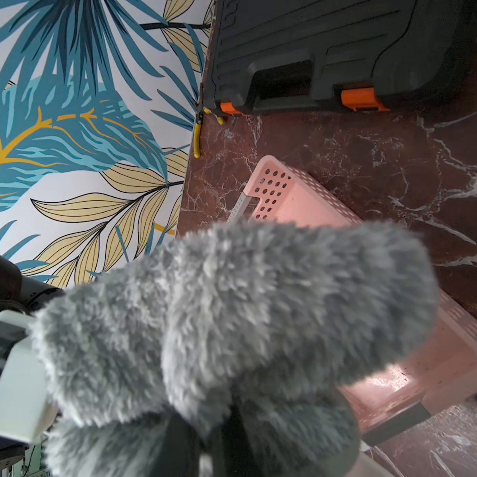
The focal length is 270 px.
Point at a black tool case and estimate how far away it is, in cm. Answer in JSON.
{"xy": [298, 55], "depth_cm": 33.4}
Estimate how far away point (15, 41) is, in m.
0.496
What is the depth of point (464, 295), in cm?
26.5
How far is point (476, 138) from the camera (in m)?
0.258
